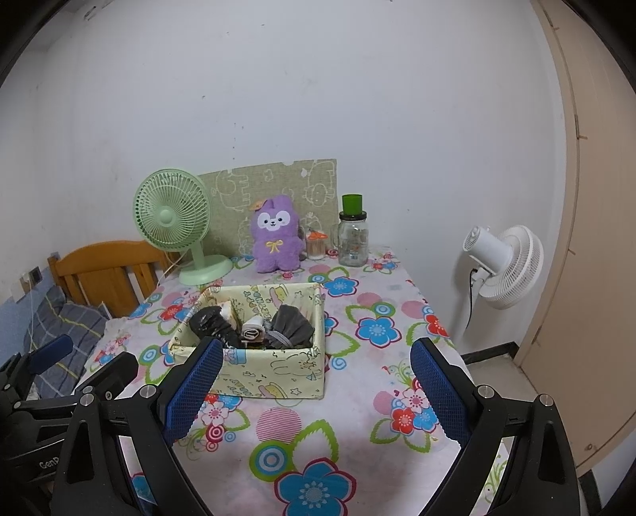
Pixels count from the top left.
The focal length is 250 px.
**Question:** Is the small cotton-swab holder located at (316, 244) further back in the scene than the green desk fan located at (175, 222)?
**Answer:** Yes.

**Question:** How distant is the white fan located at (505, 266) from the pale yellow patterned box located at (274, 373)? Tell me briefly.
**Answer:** approx 28.3 in

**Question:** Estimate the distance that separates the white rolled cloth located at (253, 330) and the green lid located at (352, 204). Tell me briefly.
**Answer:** It comes to 16.1 in.

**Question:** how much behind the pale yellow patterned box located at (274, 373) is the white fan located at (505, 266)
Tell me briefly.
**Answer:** It's 12.6 in deeper.

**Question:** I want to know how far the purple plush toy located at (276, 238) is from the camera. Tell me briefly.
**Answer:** 25.1 in, roughly.

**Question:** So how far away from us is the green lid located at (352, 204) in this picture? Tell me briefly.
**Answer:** 23.2 in.

